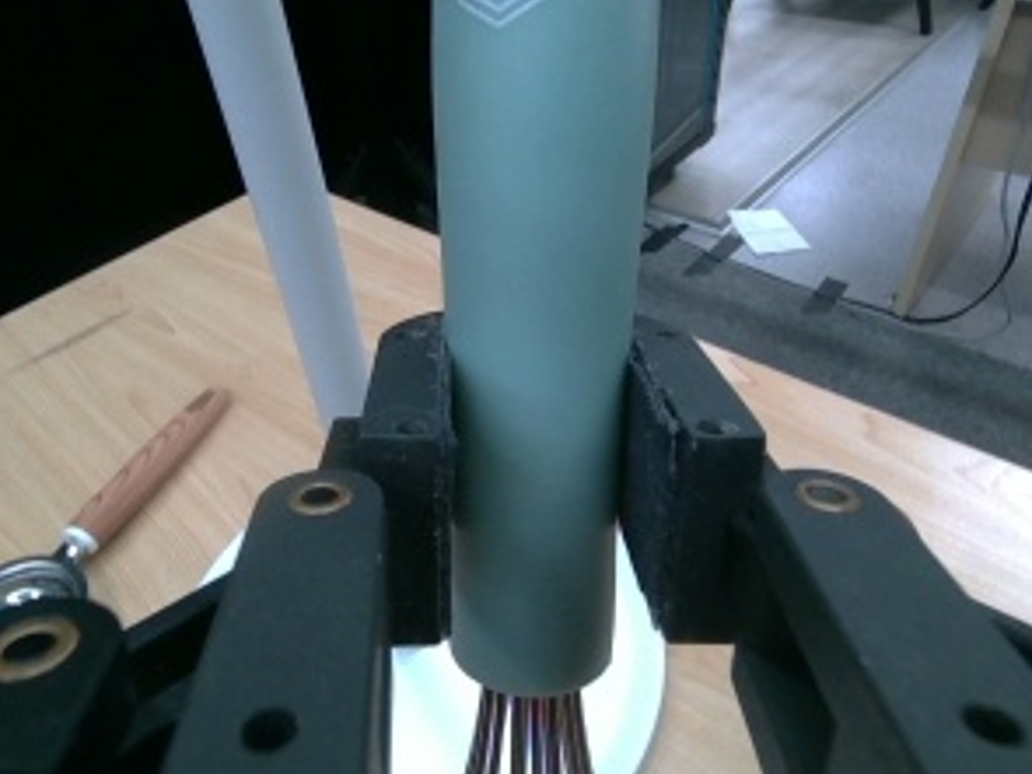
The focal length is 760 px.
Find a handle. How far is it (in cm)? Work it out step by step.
Location: (117, 502)
Edge pixels: (73, 548), (226, 394)
Size in pixels = sqrt((226 - 73)^2 + (548 - 394)^2) = 217 px
Actual size ≈ 11.9 cm
Distance from the camera = focal length * actual size / size in pixels = 760 * 11.9 / 217 = 41.7 cm
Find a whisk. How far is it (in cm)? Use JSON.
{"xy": [529, 737], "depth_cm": 10.2}
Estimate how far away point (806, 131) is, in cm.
220.3
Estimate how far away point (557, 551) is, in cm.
9.5
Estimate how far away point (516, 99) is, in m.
0.08
